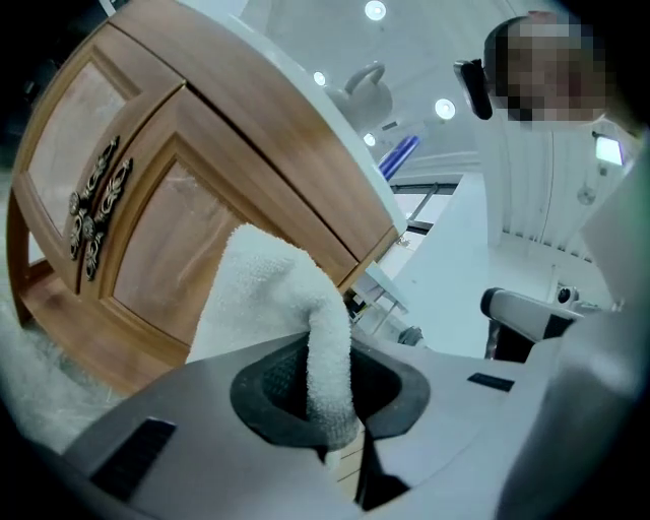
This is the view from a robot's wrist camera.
Please tell me the depth of the spot at pixel column 415, row 251 as seen from the camera.
2.98 m from the camera.
Which is farther away in this picture, the spot at pixel column 316, row 177 or the spot at pixel column 355, row 217?
That's the spot at pixel column 355, row 217.
How far away from the viewer does the spot at pixel column 440, row 156 sit?
3.38 m.
how much further back is the spot at pixel column 459, row 198 compared to the spot at pixel column 279, row 134
About 2.70 m.
What depth would a depth sensor at the camera report for the spot at pixel column 421, row 150?
Approximately 3.82 m.
